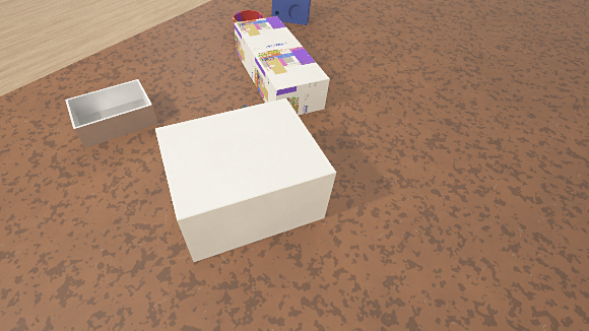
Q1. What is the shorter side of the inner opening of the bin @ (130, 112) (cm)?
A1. 5.9 cm

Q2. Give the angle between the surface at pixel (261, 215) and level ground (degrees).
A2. 90°

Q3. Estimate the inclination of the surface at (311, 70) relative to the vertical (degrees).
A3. 90°

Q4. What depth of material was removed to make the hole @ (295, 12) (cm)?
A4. 0.5 cm

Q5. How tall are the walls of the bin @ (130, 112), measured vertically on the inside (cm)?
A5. 2.9 cm

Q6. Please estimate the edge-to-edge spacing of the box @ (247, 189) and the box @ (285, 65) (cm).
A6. 5.1 cm

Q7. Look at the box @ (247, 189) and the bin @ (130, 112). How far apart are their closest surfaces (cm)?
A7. 9.8 cm

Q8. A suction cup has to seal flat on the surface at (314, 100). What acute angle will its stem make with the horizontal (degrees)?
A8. 0°

